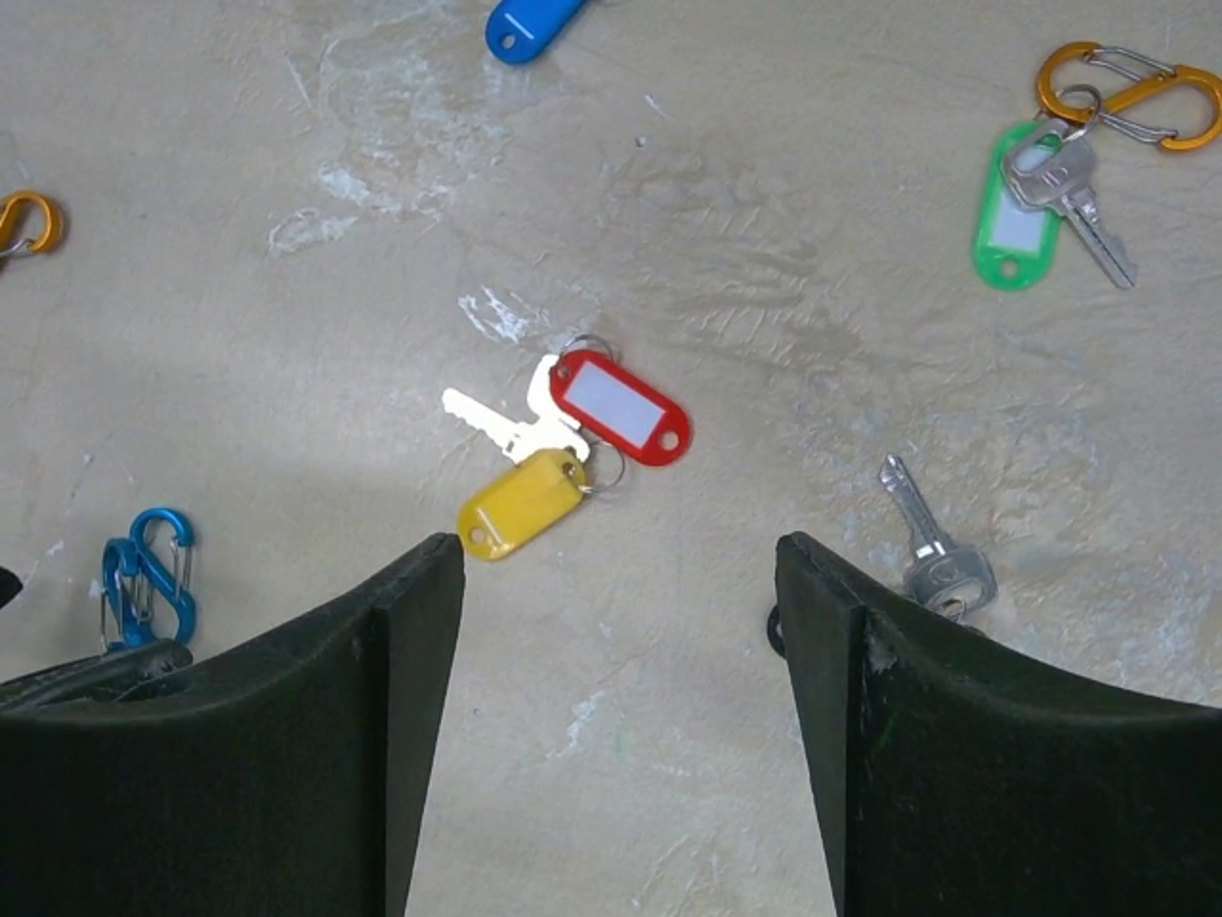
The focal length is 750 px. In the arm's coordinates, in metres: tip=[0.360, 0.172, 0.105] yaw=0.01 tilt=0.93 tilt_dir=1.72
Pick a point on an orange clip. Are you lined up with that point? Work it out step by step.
Orange clip: pixel (1165, 77)
Going straight down, the gripper lands at: (671, 525)
Error right in the picture ≈ 0.142 m
Error up in the picture ≈ 0.129 m
Picture right, in the arm's axes = (cos(yaw), sin(yaw)) = (cos(0.01), sin(0.01)) = (1.000, 0.010)
Picture up, in the arm's axes = (-sin(yaw), cos(yaw)) = (-0.010, 1.000)
Move = error right × picture right + error up × picture up = 0.142 × (1.000, 0.010) + 0.129 × (-0.010, 1.000) = (0.141, 0.130) m
Goal = tip + move = (0.360, 0.172) + (0.141, 0.130) = (0.501, 0.302) m
Distance to move = √(0.141² + 0.130²) = 0.192 m
Lined up (within 0.02 m)? 0.192 ≥ 0.02, so no
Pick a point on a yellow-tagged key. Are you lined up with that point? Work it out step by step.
Yellow-tagged key: pixel (537, 491)
Going straight down, the gripper lands at: (671, 525)
Error right in the picture ≈ -0.042 m
Error up in the picture ≈ 0.010 m
Picture right, in the arm's axes = (cos(yaw), sin(yaw)) = (cos(0.01), sin(0.01)) = (1.000, 0.010)
Picture up, in the arm's axes = (-sin(yaw), cos(yaw)) = (-0.010, 1.000)
Move = error right × picture right + error up × picture up = -0.042 × (1.000, 0.010) + 0.010 × (-0.010, 1.000) = (-0.042, 0.010) m
Goal = tip + move = (0.360, 0.172) + (-0.042, 0.010) = (0.318, 0.182) m
Distance to move = √((-0.042)² + 0.010²) = 0.043 m
Lined up (within 0.02 m)? 0.043 ≥ 0.02, so no
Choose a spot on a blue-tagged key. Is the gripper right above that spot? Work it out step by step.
Blue-tagged key: pixel (524, 29)
Going straight down, the gripper lands at: (671, 525)
Error right in the picture ≈ -0.045 m
Error up in the picture ≈ 0.159 m
Picture right, in the arm's axes = (cos(yaw), sin(yaw)) = (cos(0.01), sin(0.01)) = (1.000, 0.010)
Picture up, in the arm's axes = (-sin(yaw), cos(yaw)) = (-0.010, 1.000)
Move = error right × picture right + error up × picture up = -0.045 × (1.000, 0.010) + 0.159 × (-0.010, 1.000) = (-0.047, 0.159) m
Goal = tip + move = (0.360, 0.172) + (-0.047, 0.159) = (0.313, 0.331) m
Distance to move = √((-0.047)² + 0.159²) = 0.166 m
Lined up (within 0.02 m)? 0.166 ≥ 0.02, so no
